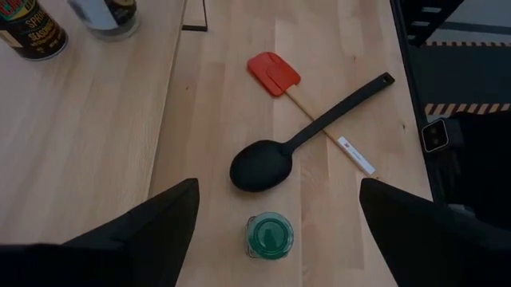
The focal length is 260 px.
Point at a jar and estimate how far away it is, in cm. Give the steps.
Location: (270, 234)
Edges: (245, 235), (293, 235)
Size in the image = 293 − 245 = 48 px
Actual size ≈ 4.7 cm
Distance from the camera = focal length × actual size / size in the image = 260 × 4.7 / 48 = 25.5 cm
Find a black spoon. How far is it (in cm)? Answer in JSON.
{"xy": [259, 167], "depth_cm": 36.0}
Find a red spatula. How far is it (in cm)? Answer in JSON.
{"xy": [274, 73], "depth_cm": 44.5}
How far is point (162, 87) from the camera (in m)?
0.256
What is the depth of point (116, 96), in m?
0.248
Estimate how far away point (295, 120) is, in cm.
42.4
